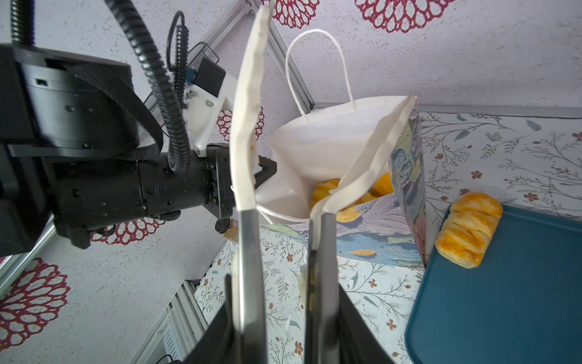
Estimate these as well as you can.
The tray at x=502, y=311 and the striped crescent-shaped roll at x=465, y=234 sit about 10.0 centimeters from each other.
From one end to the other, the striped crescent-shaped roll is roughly 11.3 centimeters.
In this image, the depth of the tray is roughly 27.7 centimeters.
